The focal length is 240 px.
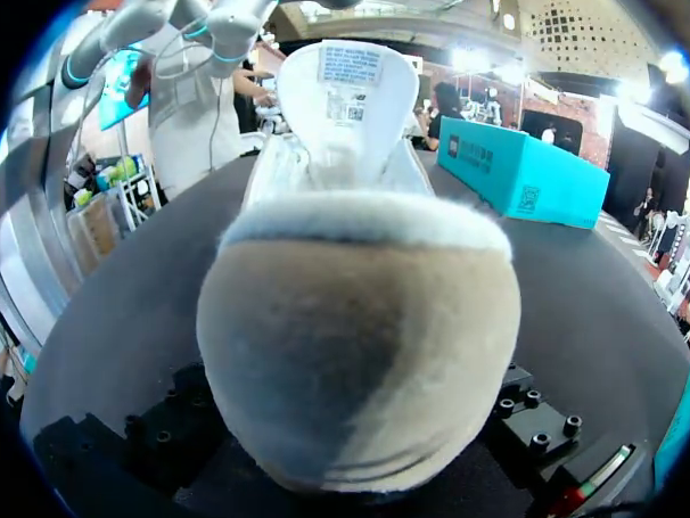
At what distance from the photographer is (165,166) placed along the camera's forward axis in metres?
0.626

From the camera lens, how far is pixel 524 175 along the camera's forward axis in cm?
27.4

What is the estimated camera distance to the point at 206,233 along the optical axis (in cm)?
27.8

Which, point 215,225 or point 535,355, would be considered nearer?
point 535,355

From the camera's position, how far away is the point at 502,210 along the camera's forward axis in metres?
0.326

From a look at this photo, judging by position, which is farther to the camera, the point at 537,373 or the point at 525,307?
the point at 525,307

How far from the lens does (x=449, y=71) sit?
3468 millimetres

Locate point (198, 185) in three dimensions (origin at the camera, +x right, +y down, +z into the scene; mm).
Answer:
(-359, -183, 489)

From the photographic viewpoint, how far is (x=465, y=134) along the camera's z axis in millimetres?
423

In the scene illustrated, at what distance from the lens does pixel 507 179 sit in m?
0.304

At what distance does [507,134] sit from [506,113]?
492.2 centimetres

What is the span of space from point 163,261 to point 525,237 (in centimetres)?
47.7

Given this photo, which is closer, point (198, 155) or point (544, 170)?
point (544, 170)

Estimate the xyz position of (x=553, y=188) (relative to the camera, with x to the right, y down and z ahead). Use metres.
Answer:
(0.350, -0.124, 0.276)

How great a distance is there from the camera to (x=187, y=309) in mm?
169

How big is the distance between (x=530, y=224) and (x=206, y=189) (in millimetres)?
632

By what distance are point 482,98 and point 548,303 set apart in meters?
5.076
